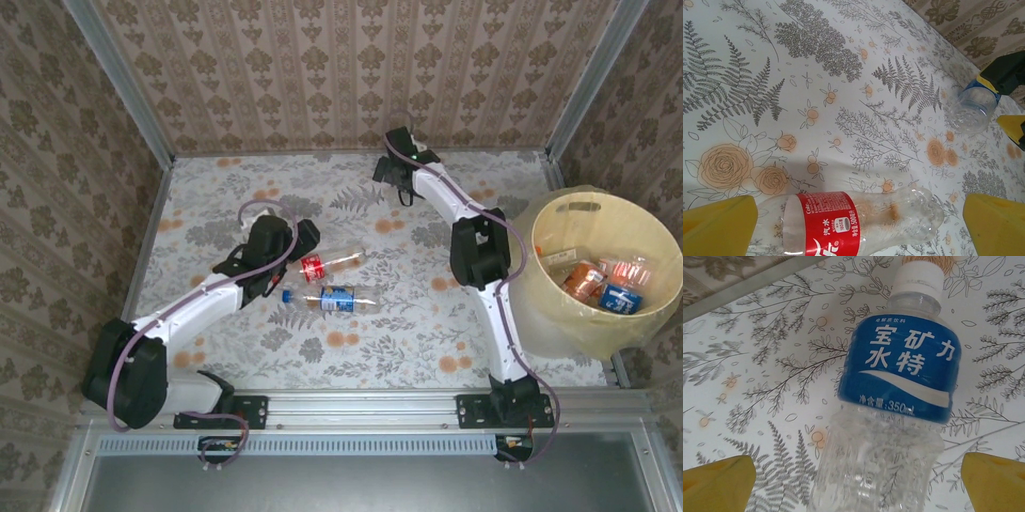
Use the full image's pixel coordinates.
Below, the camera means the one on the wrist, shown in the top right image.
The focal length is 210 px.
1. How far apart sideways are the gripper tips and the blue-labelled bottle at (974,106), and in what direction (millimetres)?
right: 214 millimetres
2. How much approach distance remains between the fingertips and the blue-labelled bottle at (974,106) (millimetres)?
289 millimetres
